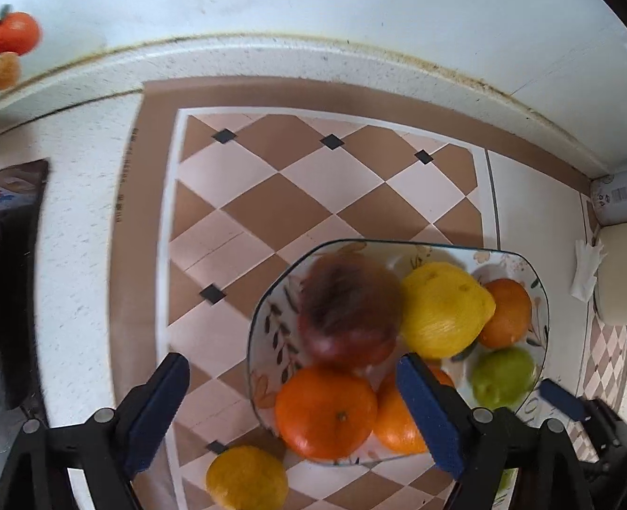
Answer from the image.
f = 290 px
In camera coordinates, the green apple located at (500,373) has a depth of 16.7 centimetres.
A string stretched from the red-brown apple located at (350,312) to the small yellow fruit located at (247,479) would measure 12.4 centimetres.
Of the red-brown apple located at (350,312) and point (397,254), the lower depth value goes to the red-brown apple located at (350,312).
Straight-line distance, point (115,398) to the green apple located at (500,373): 29.5 centimetres.
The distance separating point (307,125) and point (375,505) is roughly 34.1 centimetres.
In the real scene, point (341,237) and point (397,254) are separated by 4.3 centimetres, point to point.
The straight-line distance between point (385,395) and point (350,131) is 19.8 centimetres.
